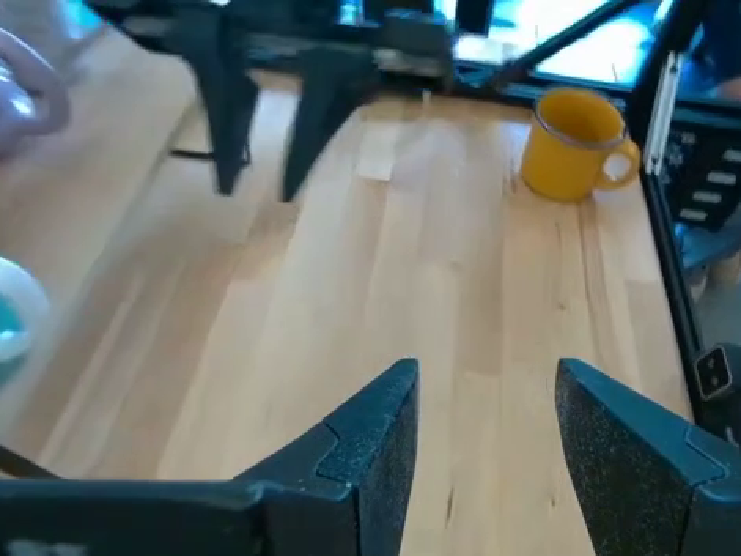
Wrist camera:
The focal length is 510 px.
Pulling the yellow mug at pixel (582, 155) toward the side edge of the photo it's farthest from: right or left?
left
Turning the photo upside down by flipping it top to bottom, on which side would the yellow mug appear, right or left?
right
